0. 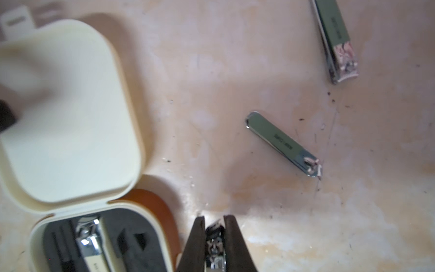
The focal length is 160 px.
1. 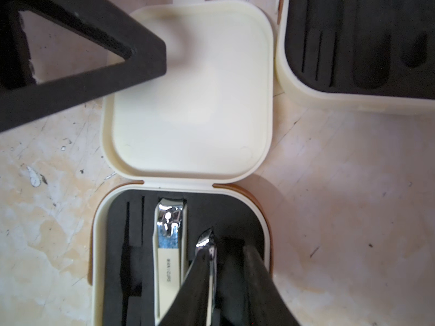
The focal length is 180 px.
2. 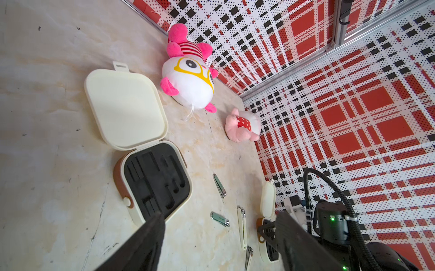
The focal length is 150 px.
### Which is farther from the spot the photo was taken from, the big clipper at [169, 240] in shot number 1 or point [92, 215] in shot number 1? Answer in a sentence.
That's point [92, 215] in shot number 1.

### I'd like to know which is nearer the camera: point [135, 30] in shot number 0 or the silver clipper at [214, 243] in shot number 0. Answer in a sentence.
The closer one is the silver clipper at [214, 243] in shot number 0.

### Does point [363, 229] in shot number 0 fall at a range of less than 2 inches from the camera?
No

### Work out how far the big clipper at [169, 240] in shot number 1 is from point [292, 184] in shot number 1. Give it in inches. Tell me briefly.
Somewhere around 3.2 inches.

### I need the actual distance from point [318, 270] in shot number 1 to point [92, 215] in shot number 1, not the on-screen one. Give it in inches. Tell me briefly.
About 6.3 inches, straight-line.

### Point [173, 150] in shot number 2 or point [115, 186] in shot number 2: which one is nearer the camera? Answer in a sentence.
It's point [115, 186] in shot number 2.

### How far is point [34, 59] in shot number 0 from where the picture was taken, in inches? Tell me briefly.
4.7 inches.

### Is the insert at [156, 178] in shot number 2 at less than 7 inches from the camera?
No

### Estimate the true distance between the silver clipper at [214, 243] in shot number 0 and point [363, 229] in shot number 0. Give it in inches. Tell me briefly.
approx 4.5 inches

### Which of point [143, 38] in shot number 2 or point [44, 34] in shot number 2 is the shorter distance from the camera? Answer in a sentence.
The nearer one is point [44, 34] in shot number 2.

